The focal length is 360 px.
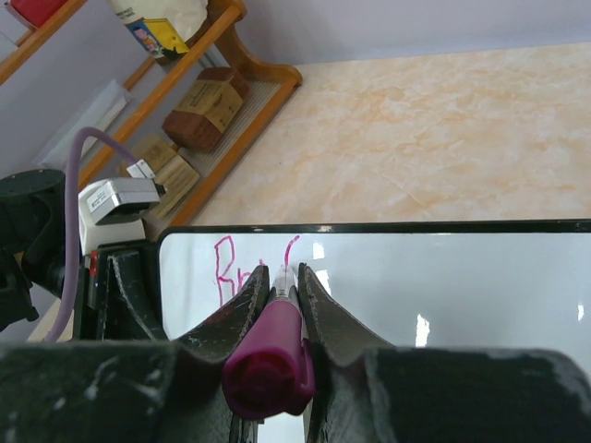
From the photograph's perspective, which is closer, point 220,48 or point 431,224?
point 431,224

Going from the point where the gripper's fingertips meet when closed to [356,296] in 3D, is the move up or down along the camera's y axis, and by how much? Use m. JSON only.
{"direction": "down", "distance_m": 0.019}

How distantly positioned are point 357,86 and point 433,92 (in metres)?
0.13

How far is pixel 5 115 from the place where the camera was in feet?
1.93

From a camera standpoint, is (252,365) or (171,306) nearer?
(252,365)

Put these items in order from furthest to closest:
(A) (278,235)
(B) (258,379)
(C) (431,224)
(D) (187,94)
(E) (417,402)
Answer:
(D) (187,94) > (A) (278,235) > (C) (431,224) > (B) (258,379) > (E) (417,402)

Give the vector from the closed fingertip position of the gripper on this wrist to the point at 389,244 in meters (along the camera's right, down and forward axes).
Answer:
(0.051, -0.010, 0.033)

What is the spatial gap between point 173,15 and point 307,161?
0.927 feet

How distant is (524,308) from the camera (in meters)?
0.15

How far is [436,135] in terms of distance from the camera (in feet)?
1.47

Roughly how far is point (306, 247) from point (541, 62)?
0.42 meters

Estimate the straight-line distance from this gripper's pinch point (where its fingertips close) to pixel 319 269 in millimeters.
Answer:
62

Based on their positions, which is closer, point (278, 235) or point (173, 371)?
point (173, 371)

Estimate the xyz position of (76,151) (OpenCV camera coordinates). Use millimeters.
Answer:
(-143, -48, 234)

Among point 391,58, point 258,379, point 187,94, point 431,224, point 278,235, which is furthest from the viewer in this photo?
point 187,94

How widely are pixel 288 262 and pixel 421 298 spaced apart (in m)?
0.08

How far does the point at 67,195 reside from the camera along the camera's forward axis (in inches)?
8.67

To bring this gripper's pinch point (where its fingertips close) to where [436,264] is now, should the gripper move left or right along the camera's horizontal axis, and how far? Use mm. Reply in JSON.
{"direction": "right", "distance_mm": 70}

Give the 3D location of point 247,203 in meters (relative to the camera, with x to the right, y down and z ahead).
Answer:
(-0.072, -0.032, 0.550)

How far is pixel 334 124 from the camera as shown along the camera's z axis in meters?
0.55

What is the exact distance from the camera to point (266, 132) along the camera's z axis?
622mm

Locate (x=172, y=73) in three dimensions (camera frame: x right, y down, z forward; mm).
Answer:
(-182, -224, 531)

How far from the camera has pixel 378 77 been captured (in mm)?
558

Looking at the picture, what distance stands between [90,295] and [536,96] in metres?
0.50

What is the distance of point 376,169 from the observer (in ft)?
1.52

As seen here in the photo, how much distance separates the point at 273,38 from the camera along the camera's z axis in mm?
683

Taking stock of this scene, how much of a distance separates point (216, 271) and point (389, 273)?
12.8 centimetres
